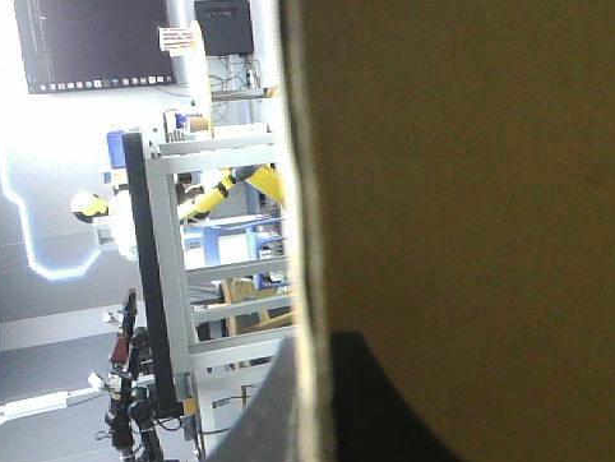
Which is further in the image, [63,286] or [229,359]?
[63,286]

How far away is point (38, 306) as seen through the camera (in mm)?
6741

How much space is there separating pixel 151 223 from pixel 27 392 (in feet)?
14.407

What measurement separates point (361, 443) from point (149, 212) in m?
1.785

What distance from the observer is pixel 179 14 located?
6.646 meters

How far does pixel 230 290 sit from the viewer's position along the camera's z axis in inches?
145.16

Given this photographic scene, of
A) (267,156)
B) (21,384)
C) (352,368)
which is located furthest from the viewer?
(21,384)

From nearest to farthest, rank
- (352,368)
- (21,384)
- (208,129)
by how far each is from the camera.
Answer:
1. (352,368)
2. (208,129)
3. (21,384)

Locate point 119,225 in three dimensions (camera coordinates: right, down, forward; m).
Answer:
(-0.740, -0.023, 2.503)

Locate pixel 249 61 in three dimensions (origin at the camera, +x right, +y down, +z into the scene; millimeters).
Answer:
(-638, -1864, 6909)

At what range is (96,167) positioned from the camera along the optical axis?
261.66 inches

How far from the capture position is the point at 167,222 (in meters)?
1.839

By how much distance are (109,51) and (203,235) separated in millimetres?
2992

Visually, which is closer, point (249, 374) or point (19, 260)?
point (249, 374)

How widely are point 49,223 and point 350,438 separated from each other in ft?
23.137

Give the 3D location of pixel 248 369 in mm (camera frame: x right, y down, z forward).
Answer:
(-180, 422, 1942)

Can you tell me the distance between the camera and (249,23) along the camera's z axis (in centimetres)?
685.9

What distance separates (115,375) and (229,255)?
2871 mm

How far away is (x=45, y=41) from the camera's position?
632.1cm

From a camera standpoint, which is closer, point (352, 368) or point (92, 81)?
point (352, 368)

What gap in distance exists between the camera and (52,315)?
672.0cm

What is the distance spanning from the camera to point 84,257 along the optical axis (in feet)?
22.139

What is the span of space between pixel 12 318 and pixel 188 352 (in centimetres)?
555.7
